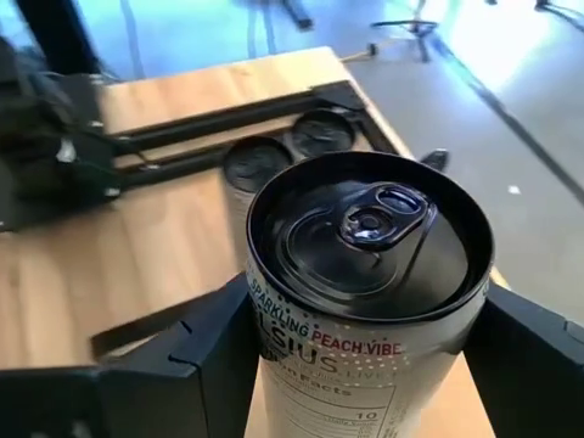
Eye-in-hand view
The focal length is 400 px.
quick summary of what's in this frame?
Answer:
A Celsius Sparkling Peach Vibe can with a black top is between dark gripper fingers, above a light wood table with a black frame and two dark-topped cylindrical items behind it.
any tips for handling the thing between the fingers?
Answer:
Grip it gently around the sides and keep it upright so the thin wall doesn't dent.
From where this photo was taken, how far away is the spot at pixel (97, 132)?
Answer:
around 46.6 centimeters
Range to the spot at pixel (419, 343)?
Answer:
around 7.0 centimeters
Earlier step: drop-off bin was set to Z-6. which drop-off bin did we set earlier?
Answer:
The drop-off bin was set to Z-6.
I need to know which of the canned beverage seen at (360, 292) and the spot at pixel (447, 141) is farther from the camera.
Answer:
the spot at pixel (447, 141)
